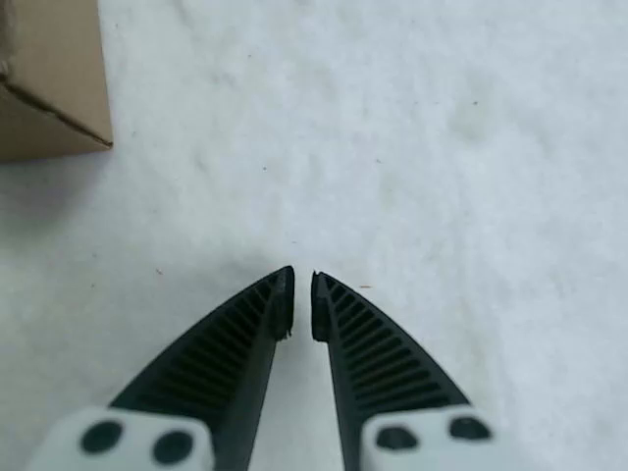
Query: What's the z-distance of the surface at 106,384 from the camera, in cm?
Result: 16.1 cm
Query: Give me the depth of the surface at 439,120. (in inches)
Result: 7.2 in
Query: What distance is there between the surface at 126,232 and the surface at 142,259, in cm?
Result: 1.2 cm
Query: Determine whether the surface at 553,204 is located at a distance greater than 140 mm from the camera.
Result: yep
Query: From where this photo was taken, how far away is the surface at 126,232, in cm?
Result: 16.8 cm
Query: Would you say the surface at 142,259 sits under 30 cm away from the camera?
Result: yep
